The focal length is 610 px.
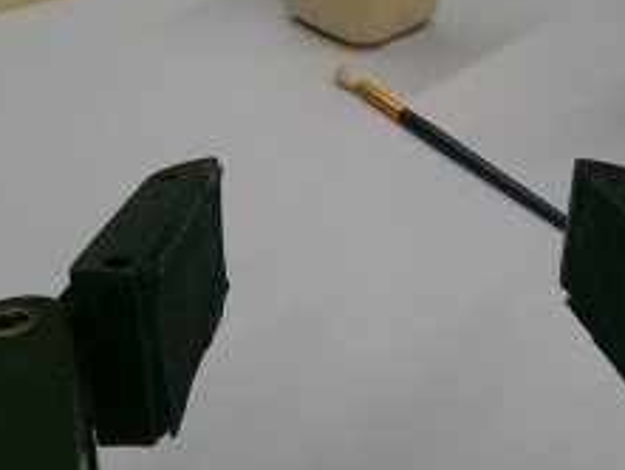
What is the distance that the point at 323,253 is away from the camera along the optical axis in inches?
9.46

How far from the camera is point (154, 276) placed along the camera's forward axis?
77 mm

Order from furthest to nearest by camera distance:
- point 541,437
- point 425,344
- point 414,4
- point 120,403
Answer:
point 414,4
point 425,344
point 541,437
point 120,403

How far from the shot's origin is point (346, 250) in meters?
0.241

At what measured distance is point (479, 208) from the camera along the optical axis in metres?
0.261

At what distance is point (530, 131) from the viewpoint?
1.002 ft

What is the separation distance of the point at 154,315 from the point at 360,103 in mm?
262

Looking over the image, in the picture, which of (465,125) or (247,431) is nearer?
(247,431)

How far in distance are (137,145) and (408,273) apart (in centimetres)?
14.4

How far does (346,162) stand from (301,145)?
25 mm

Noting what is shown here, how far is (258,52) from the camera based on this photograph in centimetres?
36.4

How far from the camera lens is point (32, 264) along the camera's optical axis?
0.235 metres

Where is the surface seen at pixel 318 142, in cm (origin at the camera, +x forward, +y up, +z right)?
(29.5, 4.5, 0.3)

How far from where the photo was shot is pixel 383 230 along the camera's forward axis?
0.822 ft

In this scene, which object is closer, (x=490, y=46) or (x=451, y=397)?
(x=451, y=397)

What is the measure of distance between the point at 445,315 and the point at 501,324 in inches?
0.79

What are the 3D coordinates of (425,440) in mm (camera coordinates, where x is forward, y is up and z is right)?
(183, -61, 34)

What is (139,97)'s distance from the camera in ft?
1.063

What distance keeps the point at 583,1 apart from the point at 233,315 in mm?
373

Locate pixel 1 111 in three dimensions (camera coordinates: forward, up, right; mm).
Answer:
(313, 62, -155)

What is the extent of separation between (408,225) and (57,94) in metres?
0.200

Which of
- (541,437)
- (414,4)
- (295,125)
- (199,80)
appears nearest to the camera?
(541,437)

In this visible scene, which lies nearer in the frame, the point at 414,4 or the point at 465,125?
the point at 465,125
